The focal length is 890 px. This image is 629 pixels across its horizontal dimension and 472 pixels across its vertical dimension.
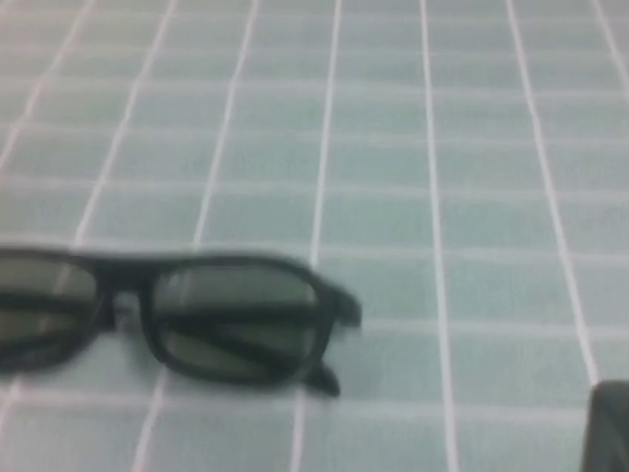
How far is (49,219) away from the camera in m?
0.43

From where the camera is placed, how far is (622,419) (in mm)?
103

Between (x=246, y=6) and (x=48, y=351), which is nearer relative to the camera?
(x=48, y=351)

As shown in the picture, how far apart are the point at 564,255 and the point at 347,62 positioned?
220mm

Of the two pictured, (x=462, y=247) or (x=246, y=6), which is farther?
(x=246, y=6)

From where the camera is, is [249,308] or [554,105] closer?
[249,308]

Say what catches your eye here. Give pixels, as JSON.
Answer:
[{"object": "glasses", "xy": [128, 272]}]

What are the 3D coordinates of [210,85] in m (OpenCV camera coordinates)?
(-0.062, -0.090, 0.543)

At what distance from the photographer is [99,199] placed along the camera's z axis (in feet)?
1.46

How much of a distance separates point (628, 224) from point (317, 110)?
0.18 meters

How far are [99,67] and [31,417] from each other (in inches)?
11.53

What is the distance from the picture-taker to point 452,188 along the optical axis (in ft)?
1.47

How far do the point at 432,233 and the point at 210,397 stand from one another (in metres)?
0.14

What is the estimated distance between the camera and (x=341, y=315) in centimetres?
36.6

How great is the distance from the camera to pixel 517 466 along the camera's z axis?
30.6 centimetres

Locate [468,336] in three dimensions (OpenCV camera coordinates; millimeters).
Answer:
(62, 41, 360)

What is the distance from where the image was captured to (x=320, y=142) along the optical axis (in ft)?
1.60

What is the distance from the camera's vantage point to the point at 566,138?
48.8cm
